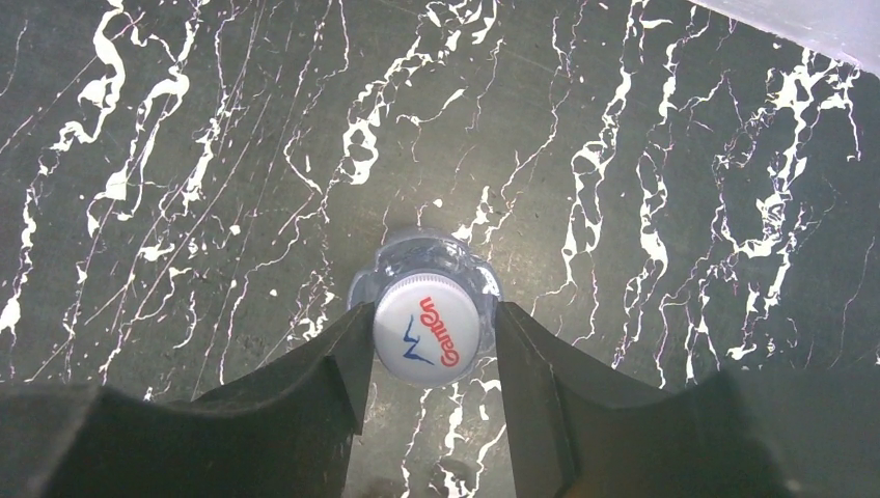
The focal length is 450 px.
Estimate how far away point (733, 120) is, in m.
0.324
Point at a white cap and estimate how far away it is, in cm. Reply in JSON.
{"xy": [425, 322], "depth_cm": 13.2}
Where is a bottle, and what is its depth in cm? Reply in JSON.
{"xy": [432, 287], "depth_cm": 13.0}
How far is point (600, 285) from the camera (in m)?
0.320
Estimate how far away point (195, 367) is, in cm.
29.9
